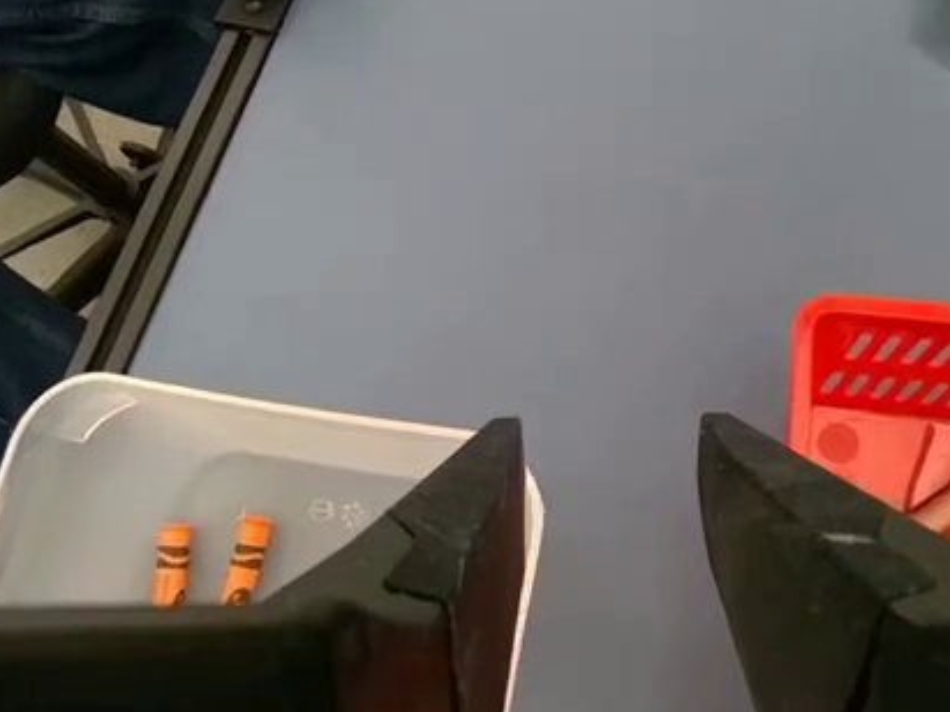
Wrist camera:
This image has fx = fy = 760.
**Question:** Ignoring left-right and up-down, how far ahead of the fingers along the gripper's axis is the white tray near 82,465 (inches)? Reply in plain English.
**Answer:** Approx. 2.7 inches.

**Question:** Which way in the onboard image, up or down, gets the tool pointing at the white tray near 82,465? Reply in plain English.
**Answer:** Camera frame says down.

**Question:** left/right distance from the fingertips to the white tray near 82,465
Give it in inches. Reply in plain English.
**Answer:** It comes to 4.9 inches to the left.

